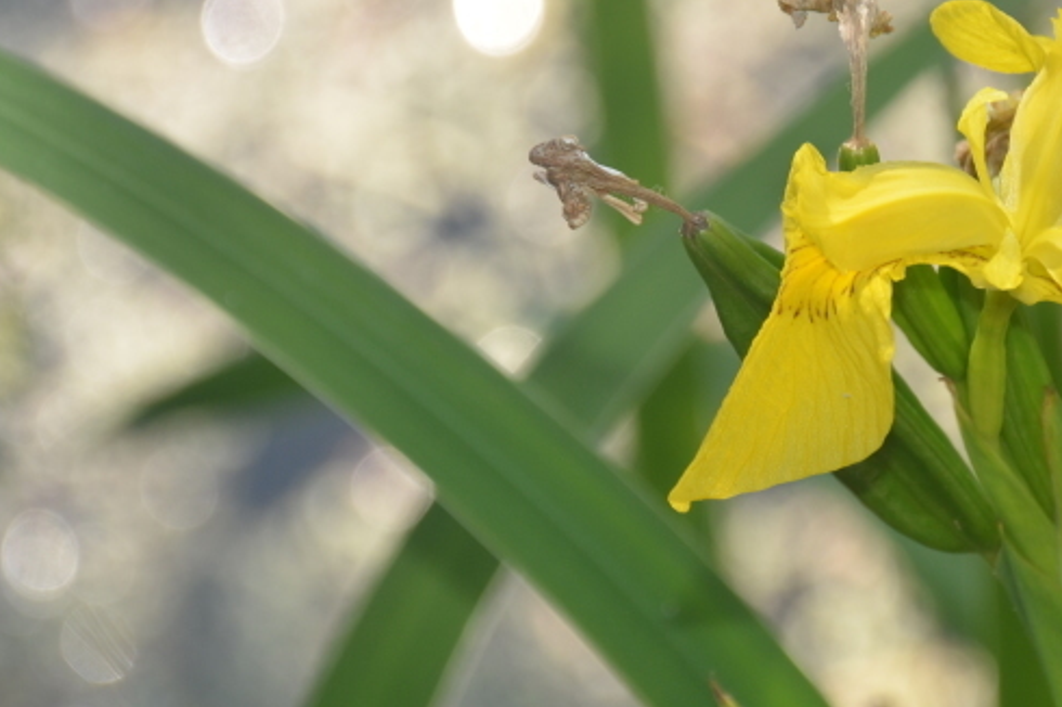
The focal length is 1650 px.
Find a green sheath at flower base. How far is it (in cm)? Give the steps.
Location: (915, 436)
Edge pixels: (698, 233), (982, 549)
Apparent span = √((982 − 698)² + (549 − 233)²) = 425 px
Physical span ≈ 5.1 cm
Depth = focal length × physical span / apparent span = 1650 × 5.1 / 425 = 19.8 cm
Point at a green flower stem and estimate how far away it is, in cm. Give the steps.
Location: (989, 367)
Edge pixels: (985, 436), (995, 289)
Apparent span = √((995 − 985)² + (436 − 289)²) = 147 px
Physical span ≈ 1.8 cm
Depth = focal length × physical span / apparent span = 1650 × 1.8 / 147 = 20.2 cm
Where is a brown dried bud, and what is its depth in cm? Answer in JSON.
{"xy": [846, 14], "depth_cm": 22.7}
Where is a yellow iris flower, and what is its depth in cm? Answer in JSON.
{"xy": [1015, 233], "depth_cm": 20.2}
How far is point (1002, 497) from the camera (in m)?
0.198
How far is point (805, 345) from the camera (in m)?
0.190
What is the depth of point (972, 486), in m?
0.198
